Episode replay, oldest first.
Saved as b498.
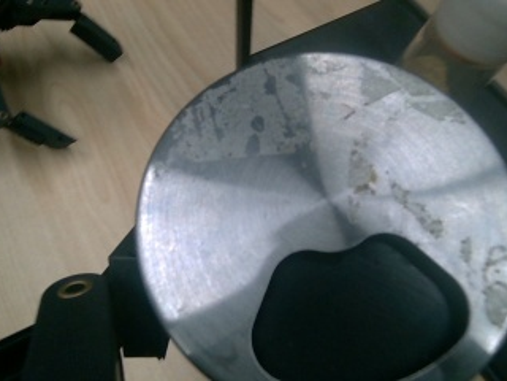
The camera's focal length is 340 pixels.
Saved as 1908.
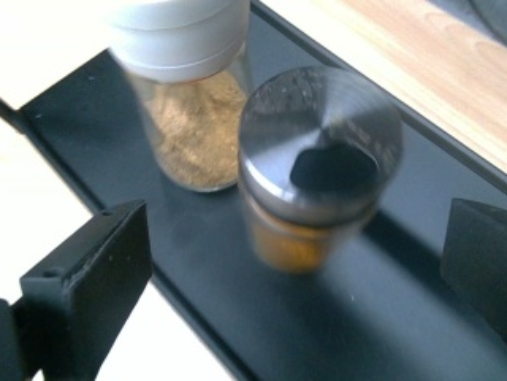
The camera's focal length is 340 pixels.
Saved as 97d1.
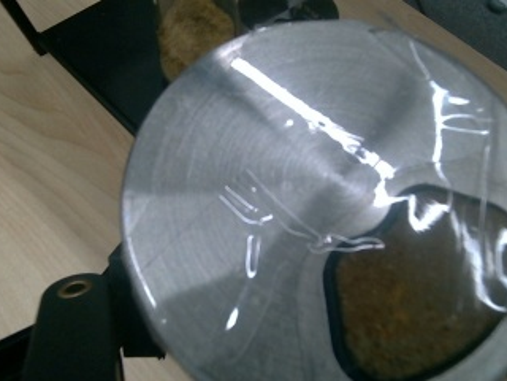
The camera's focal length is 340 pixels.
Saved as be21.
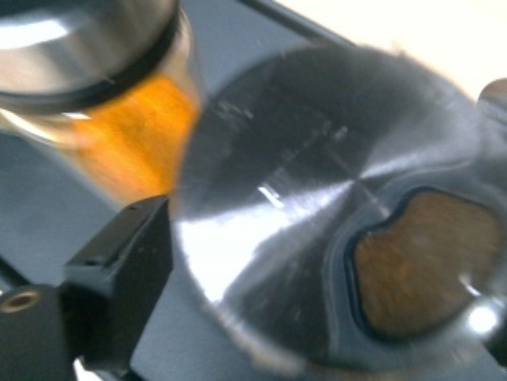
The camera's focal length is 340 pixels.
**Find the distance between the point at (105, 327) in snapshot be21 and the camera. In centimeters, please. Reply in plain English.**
I'd say 7 centimeters.

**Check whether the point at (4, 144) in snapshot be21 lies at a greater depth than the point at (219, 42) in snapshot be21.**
no

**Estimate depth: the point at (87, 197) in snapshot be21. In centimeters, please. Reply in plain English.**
Roughly 17 centimeters from the viewpoint.

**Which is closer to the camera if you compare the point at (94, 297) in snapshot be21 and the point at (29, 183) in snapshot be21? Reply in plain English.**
The point at (94, 297) in snapshot be21, by the look of it.

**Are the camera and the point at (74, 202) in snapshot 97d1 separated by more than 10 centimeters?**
yes

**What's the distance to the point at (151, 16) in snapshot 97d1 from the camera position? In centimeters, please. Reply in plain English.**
It's roughly 31 centimeters from the lens.

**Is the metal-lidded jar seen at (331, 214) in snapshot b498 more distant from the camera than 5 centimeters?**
yes

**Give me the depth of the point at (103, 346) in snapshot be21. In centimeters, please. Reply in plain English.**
Maybe 7 centimeters.

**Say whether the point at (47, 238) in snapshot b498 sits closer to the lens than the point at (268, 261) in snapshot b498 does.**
no

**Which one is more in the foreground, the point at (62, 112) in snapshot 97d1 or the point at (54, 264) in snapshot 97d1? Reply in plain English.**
The point at (54, 264) in snapshot 97d1 is closer.

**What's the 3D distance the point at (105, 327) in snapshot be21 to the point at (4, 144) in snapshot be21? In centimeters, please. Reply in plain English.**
I'd say 15 centimeters.

